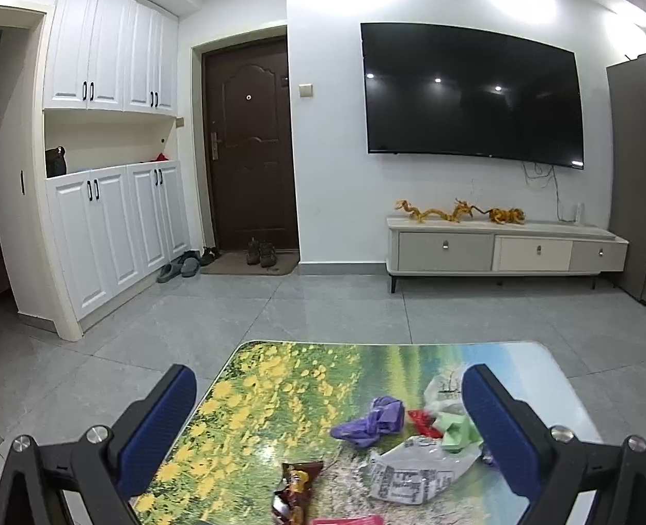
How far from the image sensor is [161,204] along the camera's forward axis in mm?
2323

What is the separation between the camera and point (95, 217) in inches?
63.00

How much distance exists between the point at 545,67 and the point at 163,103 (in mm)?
2933

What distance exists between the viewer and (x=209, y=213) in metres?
2.85

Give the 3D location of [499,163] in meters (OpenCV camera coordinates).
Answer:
(1.161, -0.666, 1.793)

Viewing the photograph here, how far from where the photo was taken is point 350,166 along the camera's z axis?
1975 mm

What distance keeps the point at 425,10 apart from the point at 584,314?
2173mm

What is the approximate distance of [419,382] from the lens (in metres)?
0.45

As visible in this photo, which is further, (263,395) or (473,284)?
(473,284)

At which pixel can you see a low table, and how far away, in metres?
(252,380), 0.484 metres

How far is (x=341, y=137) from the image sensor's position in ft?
6.31

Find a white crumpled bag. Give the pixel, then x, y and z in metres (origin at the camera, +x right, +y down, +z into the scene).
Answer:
[412, 473], at (0.095, 0.226, 0.276)

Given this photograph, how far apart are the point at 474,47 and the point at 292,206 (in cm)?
194.7

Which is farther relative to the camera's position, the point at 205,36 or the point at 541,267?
the point at 205,36

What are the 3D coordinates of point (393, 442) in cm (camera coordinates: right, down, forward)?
(8.8, 22.6, 34.5)

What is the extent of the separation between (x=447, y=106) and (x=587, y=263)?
1.41 meters

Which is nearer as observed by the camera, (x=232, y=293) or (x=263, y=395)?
(x=263, y=395)

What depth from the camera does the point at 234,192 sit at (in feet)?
9.17

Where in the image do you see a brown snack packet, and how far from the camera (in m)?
[296, 499], 0.246 m

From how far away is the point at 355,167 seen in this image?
6.467ft

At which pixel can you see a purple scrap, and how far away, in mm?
[376,422], 350 mm
